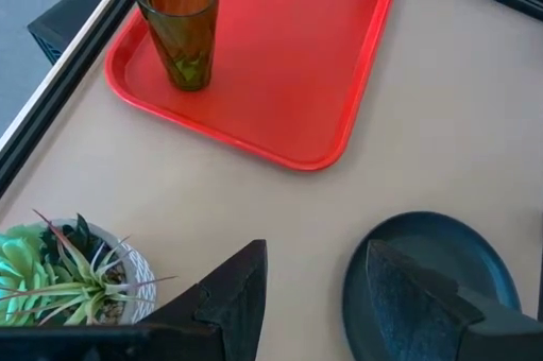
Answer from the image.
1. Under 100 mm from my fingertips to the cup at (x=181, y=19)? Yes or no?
No.
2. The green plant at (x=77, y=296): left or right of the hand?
Left.
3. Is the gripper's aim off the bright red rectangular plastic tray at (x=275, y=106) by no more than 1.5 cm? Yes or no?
No.
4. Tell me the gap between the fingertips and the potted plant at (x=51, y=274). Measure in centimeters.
Roughly 25 cm.
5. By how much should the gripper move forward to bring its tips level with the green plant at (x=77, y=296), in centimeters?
Roughly 12 cm.
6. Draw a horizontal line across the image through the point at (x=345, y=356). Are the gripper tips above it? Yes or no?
Yes.
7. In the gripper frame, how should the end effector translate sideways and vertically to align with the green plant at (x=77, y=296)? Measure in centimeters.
Left 17 cm; down 11 cm.
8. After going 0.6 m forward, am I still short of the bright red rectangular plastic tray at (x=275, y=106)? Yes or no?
No.
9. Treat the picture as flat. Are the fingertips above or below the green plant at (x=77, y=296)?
Above.
